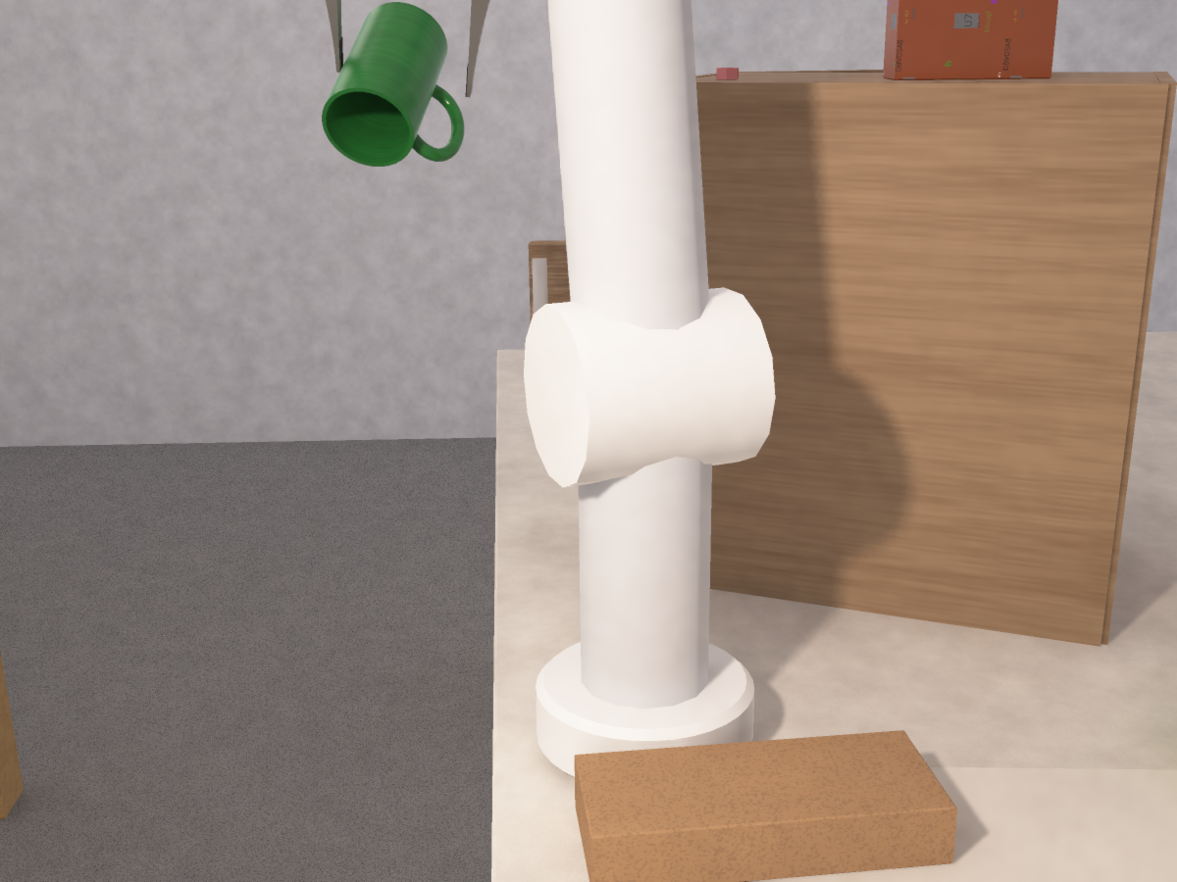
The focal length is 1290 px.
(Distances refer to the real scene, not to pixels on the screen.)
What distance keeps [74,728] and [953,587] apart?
2.040 metres

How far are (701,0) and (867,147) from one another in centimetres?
315.9

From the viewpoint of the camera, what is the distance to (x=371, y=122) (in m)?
0.959

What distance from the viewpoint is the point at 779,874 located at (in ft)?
1.800

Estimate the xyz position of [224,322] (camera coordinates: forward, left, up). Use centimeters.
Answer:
(392.8, 111.4, 36.1)

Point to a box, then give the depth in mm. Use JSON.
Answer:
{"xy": [762, 809], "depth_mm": 549}

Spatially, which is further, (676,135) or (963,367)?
(963,367)

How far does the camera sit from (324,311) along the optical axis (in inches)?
154.51

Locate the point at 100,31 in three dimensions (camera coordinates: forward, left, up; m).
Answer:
(3.663, 1.391, 1.167)

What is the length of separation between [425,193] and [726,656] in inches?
130.44

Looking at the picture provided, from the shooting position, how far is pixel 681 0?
55.9 centimetres

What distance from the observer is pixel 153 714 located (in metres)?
2.428

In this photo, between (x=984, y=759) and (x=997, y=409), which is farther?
(x=997, y=409)

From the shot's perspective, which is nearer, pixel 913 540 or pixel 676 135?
pixel 676 135

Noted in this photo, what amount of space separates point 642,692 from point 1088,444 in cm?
30.0

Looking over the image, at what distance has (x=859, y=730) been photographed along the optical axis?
0.667 metres

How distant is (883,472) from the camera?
0.772 meters

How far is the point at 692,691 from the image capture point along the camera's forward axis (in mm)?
627
